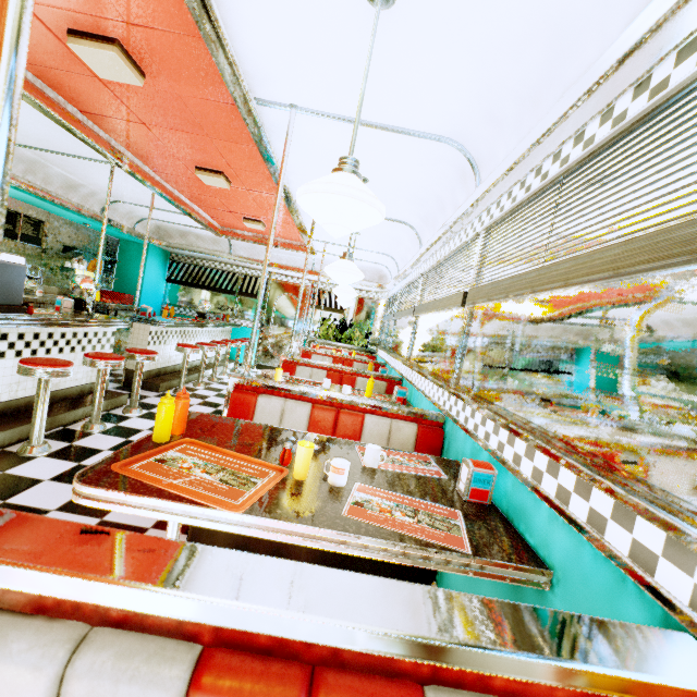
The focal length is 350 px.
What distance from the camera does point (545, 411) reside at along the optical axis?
59.0 inches

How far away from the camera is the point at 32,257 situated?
627cm

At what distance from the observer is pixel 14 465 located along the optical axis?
9.25 feet

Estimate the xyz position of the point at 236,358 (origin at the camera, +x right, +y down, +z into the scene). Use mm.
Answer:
(-2745, 254, 8570)

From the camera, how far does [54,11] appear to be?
2223 mm

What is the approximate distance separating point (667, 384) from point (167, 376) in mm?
6677

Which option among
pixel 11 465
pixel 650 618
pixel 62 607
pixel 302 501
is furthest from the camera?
pixel 11 465

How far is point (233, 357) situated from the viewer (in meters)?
9.62

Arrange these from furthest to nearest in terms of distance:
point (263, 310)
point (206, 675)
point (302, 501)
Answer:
point (263, 310) → point (302, 501) → point (206, 675)

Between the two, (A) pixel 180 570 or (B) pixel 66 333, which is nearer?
(A) pixel 180 570

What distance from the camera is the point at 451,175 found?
297cm

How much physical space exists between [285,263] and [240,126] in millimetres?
5191

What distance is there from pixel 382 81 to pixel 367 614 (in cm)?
258

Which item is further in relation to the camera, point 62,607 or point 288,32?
point 288,32

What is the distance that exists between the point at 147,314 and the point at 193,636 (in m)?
5.97

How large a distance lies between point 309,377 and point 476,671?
3.99 metres

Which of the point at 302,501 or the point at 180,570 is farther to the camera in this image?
the point at 302,501

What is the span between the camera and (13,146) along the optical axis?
2.10 feet

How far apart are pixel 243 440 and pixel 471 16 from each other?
2.32 metres

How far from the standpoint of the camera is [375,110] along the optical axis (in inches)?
94.8

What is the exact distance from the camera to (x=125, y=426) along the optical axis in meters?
4.04

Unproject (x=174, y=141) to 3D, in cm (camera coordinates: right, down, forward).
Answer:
(-188, -224, 377)

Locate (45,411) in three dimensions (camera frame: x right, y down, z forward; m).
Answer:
(-2.67, 0.55, 3.07)
